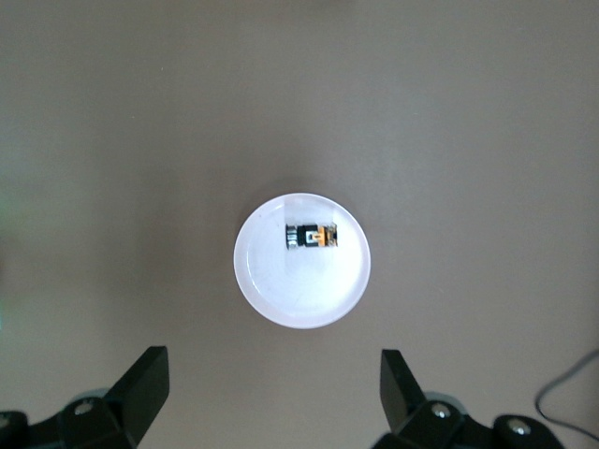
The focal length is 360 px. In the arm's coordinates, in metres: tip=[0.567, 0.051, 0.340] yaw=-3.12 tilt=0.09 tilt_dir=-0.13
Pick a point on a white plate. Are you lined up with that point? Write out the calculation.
White plate: at (302, 287)
Going straight down, the gripper lands at: (313, 246)
Error right in the picture ≈ -0.017 m
Error up in the picture ≈ -0.061 m
Picture right, in the arm's axes = (cos(yaw), sin(yaw)) = (cos(-3.12), sin(-3.12)) = (-1.000, -0.022)
Picture up, in the arm's axes = (-sin(yaw), cos(yaw)) = (0.022, -1.000)
Move = error right × picture right + error up × picture up = -0.017 × (-1.000, -0.022) + (-0.061) × (0.022, -1.000) = (0.016, 0.061) m
Target = tip + move = (0.567, 0.051) + (0.016, 0.061) = (0.583, 0.112) m
Distance to move = √(0.016² + 0.061²) = 0.063 m
Lined up (within 0.02 m)? 0.063 ≥ 0.02, so no
